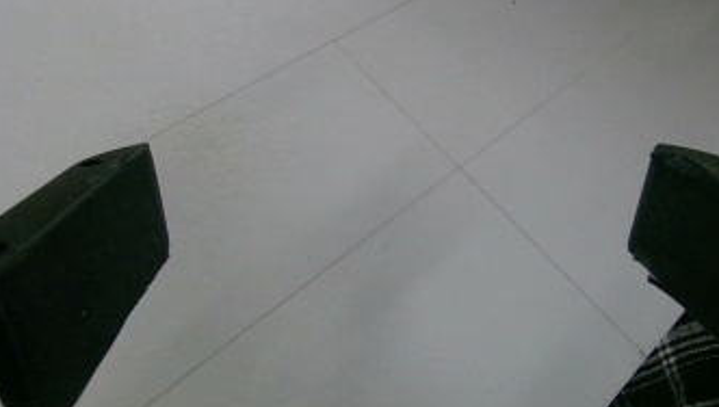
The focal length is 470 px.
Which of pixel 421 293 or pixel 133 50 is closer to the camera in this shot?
pixel 421 293

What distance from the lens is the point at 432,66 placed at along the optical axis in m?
0.240

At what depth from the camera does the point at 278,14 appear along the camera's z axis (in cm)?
24.5

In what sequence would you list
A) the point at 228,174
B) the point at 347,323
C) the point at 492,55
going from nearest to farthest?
the point at 347,323, the point at 228,174, the point at 492,55

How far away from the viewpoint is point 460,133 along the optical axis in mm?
223

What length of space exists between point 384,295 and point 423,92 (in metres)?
0.105

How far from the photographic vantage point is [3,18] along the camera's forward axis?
226 mm

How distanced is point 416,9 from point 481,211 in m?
0.123

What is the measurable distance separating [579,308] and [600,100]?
11.5 cm

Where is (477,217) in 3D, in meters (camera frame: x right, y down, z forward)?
(0.052, 0.006, 0.205)

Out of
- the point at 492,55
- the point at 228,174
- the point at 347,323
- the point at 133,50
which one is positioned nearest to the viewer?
the point at 347,323

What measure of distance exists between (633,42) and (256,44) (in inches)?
8.23

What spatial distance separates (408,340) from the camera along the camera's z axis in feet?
0.587

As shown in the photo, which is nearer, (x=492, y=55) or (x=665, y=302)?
(x=665, y=302)

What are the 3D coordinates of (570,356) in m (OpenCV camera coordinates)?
(0.083, 0.060, 0.183)

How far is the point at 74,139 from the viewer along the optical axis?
0.661 feet

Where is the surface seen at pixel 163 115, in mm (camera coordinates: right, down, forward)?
(-87, -39, 211)

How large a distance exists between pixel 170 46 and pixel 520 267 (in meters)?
0.193

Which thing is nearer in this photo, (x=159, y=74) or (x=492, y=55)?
(x=159, y=74)

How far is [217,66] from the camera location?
0.743 feet

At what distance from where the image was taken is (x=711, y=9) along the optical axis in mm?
283

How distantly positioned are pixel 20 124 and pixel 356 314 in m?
0.164

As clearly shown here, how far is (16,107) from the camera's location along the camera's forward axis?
206 millimetres
